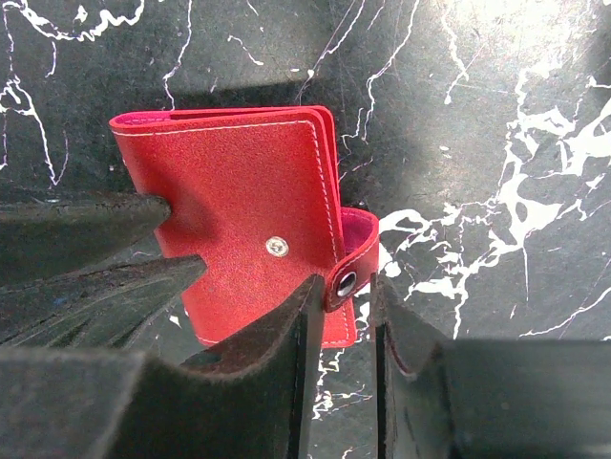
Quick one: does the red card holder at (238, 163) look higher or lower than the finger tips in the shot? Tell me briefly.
The red card holder at (238, 163) is higher in the shot.
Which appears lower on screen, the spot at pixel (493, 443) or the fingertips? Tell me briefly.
The spot at pixel (493, 443) is lower in the image.
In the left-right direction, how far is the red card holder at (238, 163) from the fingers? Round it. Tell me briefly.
From here, 0.03 metres left.
